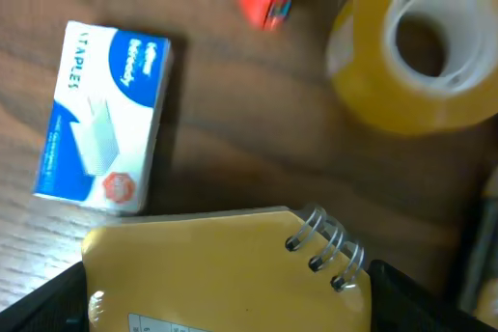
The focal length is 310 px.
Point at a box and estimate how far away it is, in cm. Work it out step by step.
Position in the image: (96, 160)
Endpoints: (87, 205), (121, 31)
Span in the image = √((121 - 87)² + (205 - 31)²) = 177 px
Physical span ≈ 5.1 cm
Depth = focal length × physical span / span in the image = 310 × 5.1 / 177 = 8.9 cm
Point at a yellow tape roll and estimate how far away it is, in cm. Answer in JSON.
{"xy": [410, 102], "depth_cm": 8.9}
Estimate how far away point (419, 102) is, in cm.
8.9
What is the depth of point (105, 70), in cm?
8.9
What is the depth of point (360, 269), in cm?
7.8
